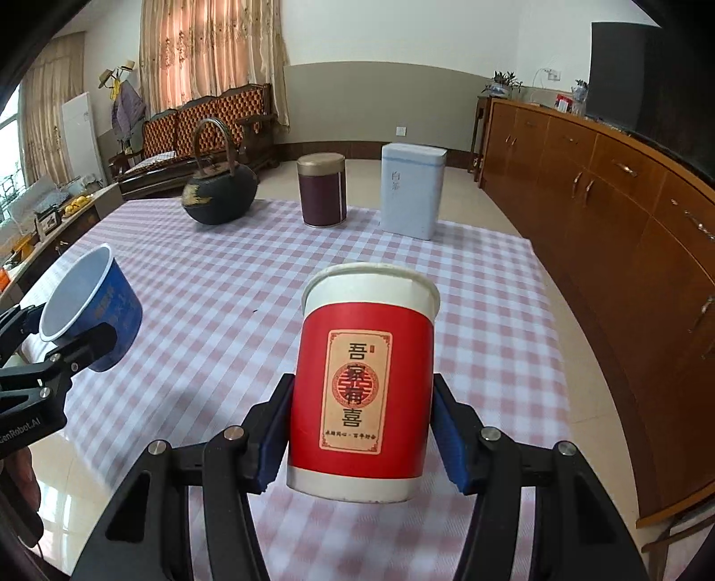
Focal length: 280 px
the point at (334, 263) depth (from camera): 33.2 cm
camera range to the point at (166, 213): 50.1 cm
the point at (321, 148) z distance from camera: 224.6 cm
